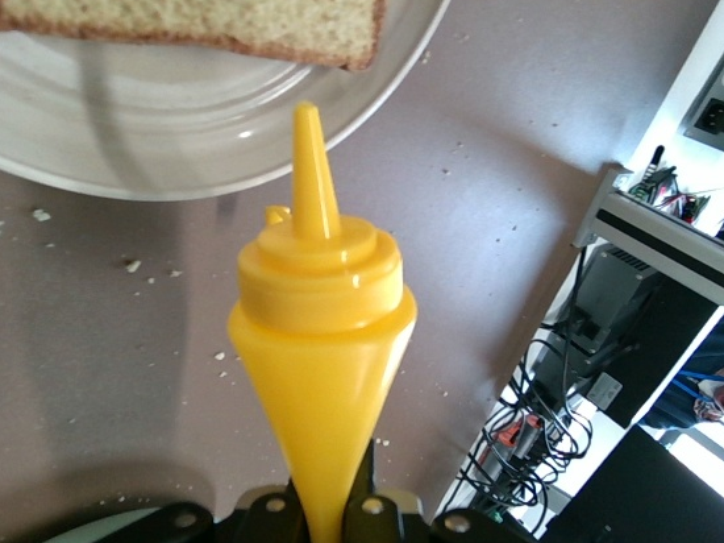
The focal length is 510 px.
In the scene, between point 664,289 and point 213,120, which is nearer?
point 213,120

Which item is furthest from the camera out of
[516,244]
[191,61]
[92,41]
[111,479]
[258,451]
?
[516,244]

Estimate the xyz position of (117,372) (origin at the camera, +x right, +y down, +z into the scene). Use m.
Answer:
(-0.107, 0.044, 0.223)

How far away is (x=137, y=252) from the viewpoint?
0.652 feet

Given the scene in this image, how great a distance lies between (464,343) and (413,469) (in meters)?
0.19

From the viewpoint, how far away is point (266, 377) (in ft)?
0.36

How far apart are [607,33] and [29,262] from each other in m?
0.35

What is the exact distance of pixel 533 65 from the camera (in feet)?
0.98

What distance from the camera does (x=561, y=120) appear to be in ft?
1.16

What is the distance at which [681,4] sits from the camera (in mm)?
376

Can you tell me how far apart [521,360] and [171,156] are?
20.64 inches

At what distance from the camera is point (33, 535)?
0.24 meters

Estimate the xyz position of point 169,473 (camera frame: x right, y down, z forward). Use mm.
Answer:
(-107, 112, 281)

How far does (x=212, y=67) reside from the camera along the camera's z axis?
17.0cm

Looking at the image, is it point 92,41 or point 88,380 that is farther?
point 88,380

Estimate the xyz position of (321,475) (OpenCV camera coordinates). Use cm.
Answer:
(-0.9, 4.6, 11.5)

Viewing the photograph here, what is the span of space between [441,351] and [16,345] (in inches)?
12.47

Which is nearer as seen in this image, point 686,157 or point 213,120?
point 213,120

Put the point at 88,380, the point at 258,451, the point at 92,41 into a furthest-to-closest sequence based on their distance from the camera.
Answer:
the point at 258,451, the point at 88,380, the point at 92,41

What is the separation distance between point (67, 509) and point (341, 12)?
253mm

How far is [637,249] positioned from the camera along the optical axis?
1.497ft

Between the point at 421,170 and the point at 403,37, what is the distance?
97 millimetres

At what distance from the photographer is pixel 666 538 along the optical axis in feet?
2.57
